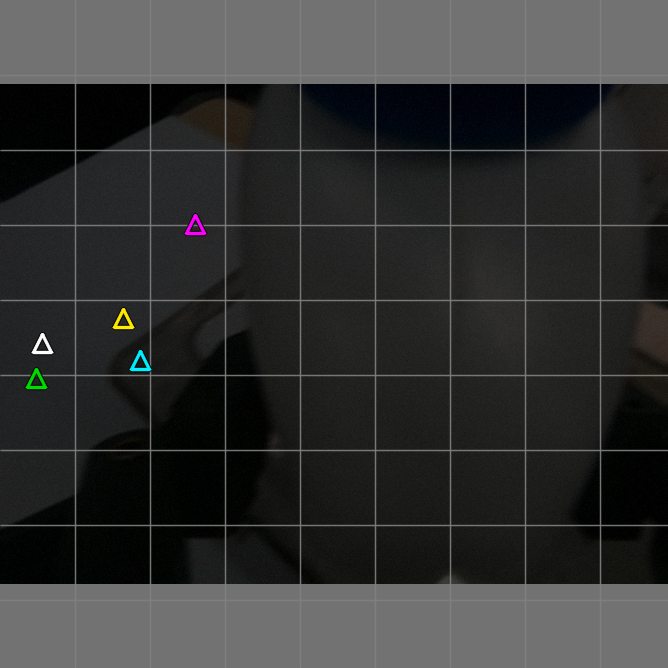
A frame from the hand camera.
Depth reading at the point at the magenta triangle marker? 343 mm.
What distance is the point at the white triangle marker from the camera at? 287 mm.
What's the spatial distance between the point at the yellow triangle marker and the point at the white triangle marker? 49 mm.
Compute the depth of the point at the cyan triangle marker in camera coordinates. 190 mm.
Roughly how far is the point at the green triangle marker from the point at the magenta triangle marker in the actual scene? 148 mm.
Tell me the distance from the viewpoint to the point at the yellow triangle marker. 296 mm.
